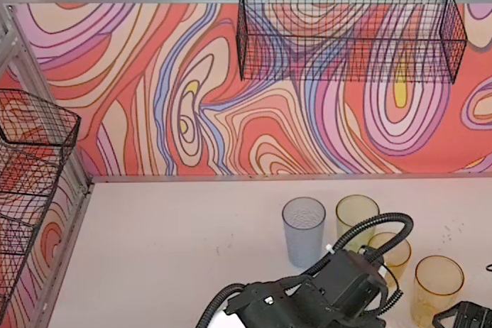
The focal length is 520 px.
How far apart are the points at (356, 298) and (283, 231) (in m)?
0.469
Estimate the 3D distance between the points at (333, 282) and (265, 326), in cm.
9.4
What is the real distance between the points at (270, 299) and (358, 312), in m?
0.110
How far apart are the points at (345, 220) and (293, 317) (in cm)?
47.2
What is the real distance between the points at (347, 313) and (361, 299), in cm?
2.2
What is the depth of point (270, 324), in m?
0.496
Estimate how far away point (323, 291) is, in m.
0.550
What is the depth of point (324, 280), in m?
0.555
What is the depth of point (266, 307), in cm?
51.1
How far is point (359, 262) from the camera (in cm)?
56.2
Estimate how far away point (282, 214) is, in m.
0.986
